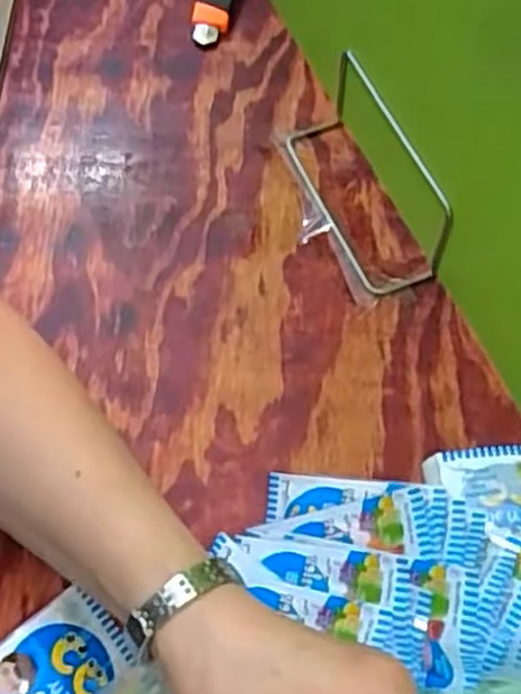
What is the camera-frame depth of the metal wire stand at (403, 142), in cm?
55.2
